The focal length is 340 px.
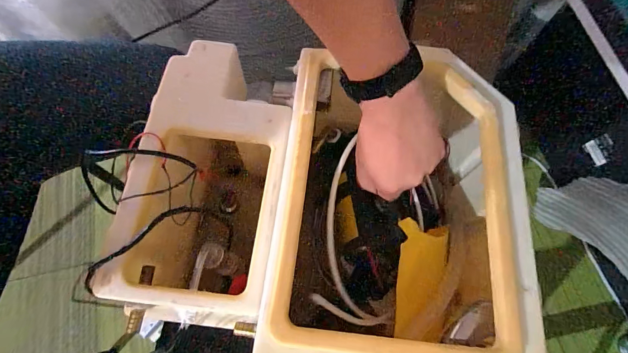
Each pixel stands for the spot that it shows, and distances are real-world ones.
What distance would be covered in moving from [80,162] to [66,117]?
2.57 inches

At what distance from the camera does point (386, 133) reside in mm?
326

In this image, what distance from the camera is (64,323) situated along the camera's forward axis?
79.7 centimetres

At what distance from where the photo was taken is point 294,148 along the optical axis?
338mm

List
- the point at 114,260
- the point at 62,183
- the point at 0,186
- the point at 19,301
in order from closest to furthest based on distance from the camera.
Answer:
1. the point at 114,260
2. the point at 0,186
3. the point at 19,301
4. the point at 62,183

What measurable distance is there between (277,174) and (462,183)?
0.917ft

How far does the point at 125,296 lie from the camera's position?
11.20 inches

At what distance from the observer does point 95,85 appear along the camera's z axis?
18.44 inches

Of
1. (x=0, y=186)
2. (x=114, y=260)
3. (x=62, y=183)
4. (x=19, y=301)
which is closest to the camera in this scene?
(x=114, y=260)

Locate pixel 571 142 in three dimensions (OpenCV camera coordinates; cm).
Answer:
(68.5, -9.2, 90.2)

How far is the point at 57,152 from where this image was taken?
0.480 m

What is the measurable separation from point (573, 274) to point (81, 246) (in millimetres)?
1298

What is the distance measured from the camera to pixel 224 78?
37.0 centimetres

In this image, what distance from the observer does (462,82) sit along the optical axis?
361 mm

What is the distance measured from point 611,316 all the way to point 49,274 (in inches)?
54.54

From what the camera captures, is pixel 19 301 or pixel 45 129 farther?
pixel 19 301

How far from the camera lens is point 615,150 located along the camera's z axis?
0.833 meters

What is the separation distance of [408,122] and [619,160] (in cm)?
83.3

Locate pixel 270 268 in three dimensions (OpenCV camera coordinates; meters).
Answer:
(-0.037, 0.080, 0.293)

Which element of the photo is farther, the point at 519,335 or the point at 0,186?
the point at 0,186

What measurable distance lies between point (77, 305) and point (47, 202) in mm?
271

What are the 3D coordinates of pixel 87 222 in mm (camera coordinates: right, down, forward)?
(-599, 122, 896)

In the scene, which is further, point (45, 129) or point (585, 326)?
point (585, 326)
